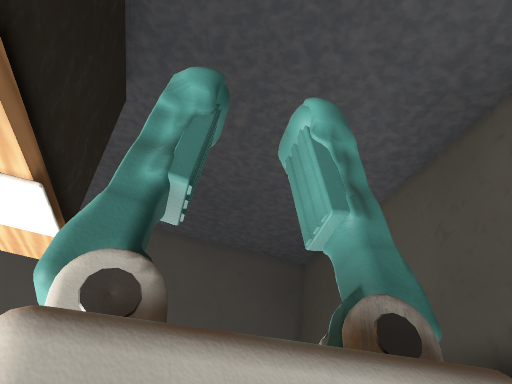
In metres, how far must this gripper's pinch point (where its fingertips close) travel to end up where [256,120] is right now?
1.695

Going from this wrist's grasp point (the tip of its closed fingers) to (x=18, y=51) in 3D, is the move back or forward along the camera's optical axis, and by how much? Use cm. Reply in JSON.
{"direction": "forward", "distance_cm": 60.1}

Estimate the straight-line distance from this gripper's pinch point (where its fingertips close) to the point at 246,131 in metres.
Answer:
1.765

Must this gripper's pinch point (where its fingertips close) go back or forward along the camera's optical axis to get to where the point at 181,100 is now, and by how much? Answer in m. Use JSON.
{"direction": "back", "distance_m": 0.020}

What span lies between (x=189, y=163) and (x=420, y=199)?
189.6 centimetres

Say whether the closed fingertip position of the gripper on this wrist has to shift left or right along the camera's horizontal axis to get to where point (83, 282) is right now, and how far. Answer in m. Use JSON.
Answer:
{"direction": "left", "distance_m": 0.027}

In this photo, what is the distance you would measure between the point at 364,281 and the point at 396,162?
6.275 feet

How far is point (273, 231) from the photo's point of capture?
2723 millimetres

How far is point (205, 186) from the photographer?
2.354 meters

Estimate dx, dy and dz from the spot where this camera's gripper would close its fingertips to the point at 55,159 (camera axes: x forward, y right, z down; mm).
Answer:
(933, -512, -61)

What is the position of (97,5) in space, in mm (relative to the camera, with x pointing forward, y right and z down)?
(1050, -403, -474)

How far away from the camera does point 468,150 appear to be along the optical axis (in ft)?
5.231

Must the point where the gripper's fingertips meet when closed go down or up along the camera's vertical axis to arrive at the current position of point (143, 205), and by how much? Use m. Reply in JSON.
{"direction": "down", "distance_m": 0.025}

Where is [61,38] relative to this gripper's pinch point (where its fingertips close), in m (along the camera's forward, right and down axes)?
(0.766, -0.418, -0.308)

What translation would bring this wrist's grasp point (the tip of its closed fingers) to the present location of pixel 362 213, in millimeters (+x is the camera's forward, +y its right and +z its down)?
(-27, 24, 27)

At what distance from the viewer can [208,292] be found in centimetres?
287.0

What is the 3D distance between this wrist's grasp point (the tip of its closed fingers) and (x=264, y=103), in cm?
160.8

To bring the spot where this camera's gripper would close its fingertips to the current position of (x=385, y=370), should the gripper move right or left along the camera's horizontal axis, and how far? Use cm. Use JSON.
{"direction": "right", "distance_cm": 1.7}

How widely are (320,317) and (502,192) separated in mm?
1514

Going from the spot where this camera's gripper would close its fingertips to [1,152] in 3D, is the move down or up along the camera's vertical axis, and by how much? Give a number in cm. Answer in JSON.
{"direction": "up", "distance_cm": 5.3}
